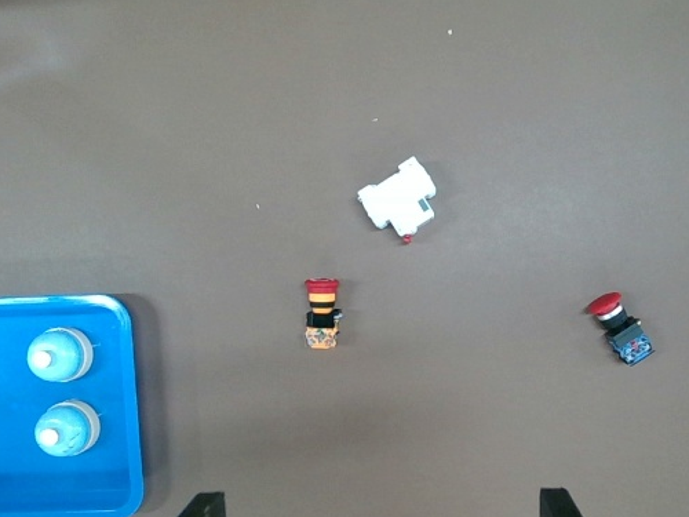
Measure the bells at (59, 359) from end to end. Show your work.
True size ≈ 6.0 cm
Edge pixels: (59, 328), (59, 381)
Size in the image = 381 − 328 = 53 px
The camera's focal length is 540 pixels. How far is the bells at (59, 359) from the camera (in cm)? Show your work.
Depth = focal length × true size ÷ size in the image = 540 × 6.0 ÷ 53 = 61.1 cm
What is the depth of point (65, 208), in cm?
62.1
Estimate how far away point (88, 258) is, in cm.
62.4
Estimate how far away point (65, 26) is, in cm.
60.6
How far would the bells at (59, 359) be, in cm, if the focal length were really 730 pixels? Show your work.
Depth = focal length × true size ÷ size in the image = 730 × 6.0 ÷ 53 = 82.6 cm
